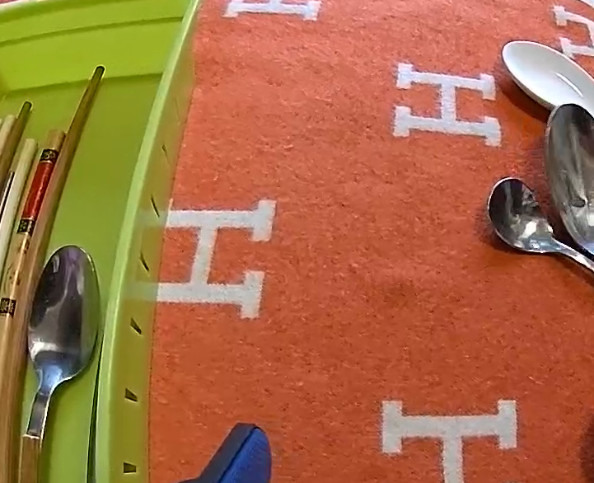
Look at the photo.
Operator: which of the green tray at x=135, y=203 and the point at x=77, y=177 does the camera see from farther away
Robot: The point at x=77, y=177.
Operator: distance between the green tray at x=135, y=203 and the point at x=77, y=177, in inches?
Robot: Approx. 3.0 in.
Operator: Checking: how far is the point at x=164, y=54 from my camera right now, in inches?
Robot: Approx. 8.1 in.
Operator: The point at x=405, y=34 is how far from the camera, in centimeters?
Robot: Approx. 23.0 cm.
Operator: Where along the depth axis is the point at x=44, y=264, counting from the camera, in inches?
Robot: Approx. 6.9 in.
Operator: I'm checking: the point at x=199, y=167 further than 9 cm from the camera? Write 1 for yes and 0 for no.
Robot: 1
